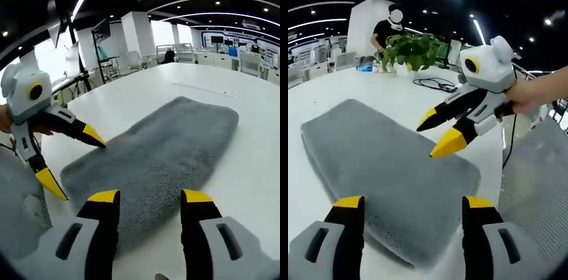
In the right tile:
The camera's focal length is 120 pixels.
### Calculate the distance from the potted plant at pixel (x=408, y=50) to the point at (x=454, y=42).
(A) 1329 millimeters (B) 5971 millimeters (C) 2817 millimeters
(B) 5971 millimeters

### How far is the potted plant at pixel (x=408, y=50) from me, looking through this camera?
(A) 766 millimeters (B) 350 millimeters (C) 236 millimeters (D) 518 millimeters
(D) 518 millimeters

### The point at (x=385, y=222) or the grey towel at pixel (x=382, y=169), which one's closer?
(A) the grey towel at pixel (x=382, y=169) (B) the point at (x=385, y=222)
(B) the point at (x=385, y=222)

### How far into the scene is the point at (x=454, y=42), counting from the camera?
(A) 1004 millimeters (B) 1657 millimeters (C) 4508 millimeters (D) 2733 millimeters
(C) 4508 millimeters

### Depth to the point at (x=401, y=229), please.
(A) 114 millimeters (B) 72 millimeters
(A) 114 millimeters

